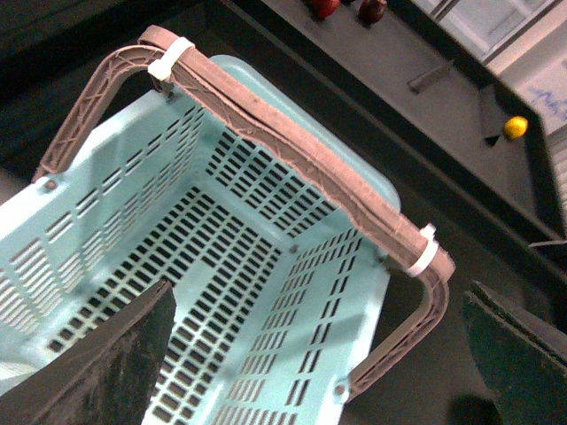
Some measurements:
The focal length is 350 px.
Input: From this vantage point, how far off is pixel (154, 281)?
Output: 438mm.
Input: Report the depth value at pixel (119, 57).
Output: 208mm.
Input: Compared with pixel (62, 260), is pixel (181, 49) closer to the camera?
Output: Yes.
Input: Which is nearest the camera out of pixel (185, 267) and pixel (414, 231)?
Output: Pixel (414, 231).
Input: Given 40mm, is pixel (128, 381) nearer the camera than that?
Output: No.
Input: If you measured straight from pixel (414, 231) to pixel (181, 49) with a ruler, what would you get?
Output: 182mm.
